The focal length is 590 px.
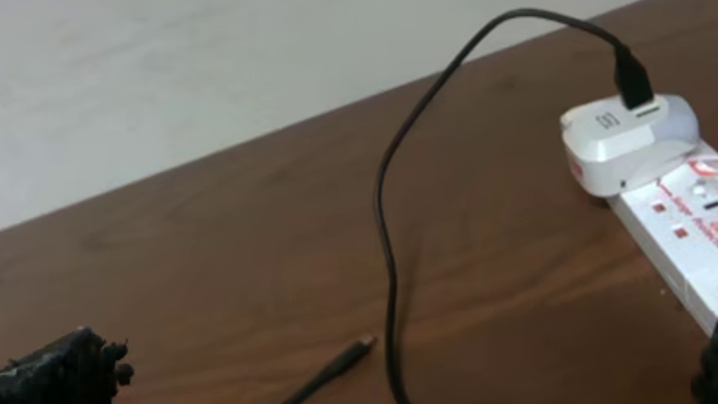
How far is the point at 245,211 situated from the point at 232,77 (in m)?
0.16

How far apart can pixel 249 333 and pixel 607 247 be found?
227 mm

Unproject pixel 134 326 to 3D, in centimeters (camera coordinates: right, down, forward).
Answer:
(-16.5, 9.1, 45.4)

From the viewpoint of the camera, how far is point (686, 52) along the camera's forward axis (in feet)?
1.48

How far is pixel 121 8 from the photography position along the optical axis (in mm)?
571

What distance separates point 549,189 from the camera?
1.264 feet

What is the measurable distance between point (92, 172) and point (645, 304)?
583 millimetres

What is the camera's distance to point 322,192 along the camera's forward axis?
0.50m

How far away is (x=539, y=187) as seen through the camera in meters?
0.39

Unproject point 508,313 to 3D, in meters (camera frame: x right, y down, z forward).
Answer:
(0.081, 0.059, 0.316)

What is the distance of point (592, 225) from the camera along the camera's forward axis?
34.2 centimetres

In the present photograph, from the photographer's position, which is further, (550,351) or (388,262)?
(388,262)

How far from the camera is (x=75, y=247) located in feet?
2.00

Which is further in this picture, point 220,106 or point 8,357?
point 220,106

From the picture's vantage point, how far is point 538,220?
1.196 feet

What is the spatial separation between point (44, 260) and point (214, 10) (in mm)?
303

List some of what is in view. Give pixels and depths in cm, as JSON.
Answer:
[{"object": "charger", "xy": [390, 238], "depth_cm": 41.4}]

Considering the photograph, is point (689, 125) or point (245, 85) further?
point (245, 85)
